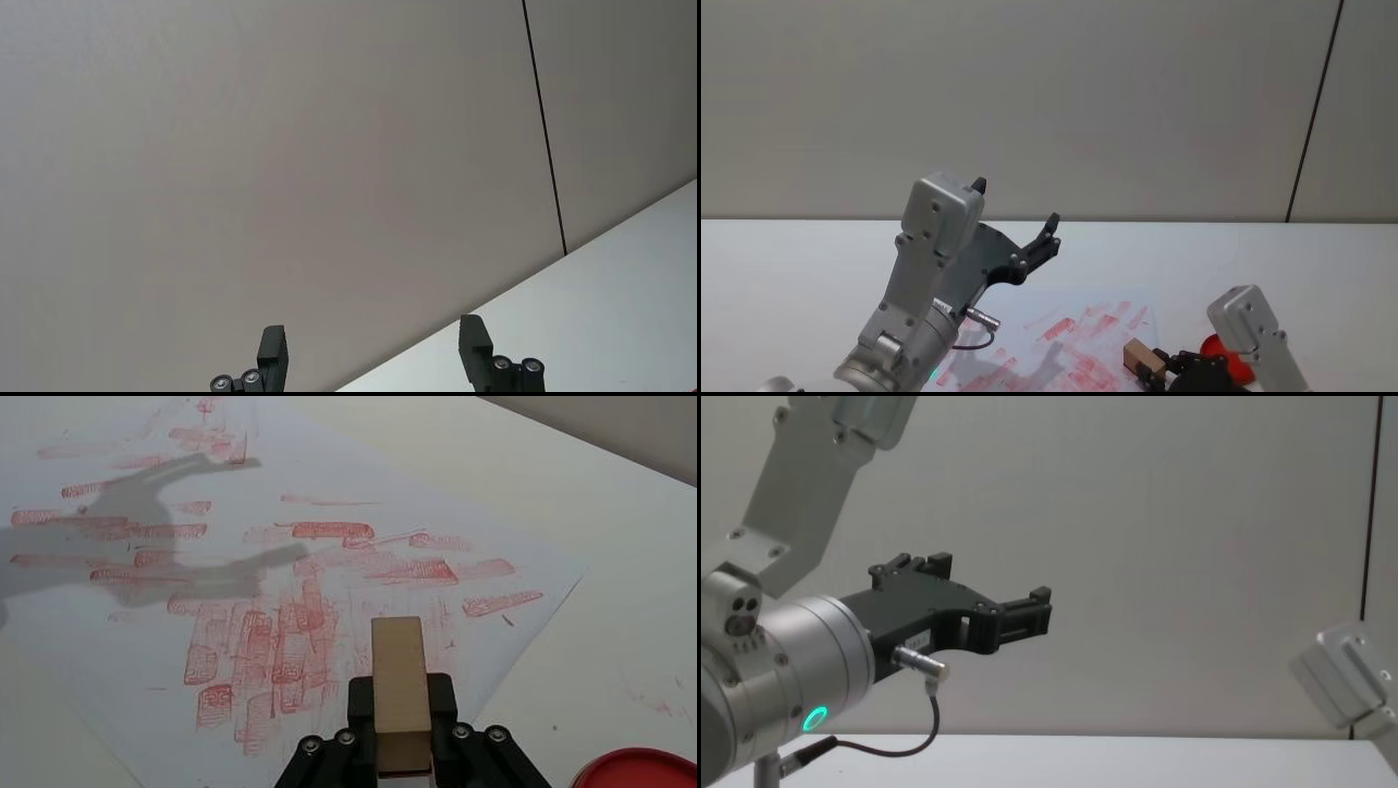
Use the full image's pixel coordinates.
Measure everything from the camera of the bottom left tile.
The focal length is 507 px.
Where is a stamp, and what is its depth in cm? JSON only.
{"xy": [400, 680], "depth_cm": 16.0}
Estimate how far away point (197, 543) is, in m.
0.255
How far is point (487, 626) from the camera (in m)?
0.232
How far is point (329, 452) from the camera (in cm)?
32.4
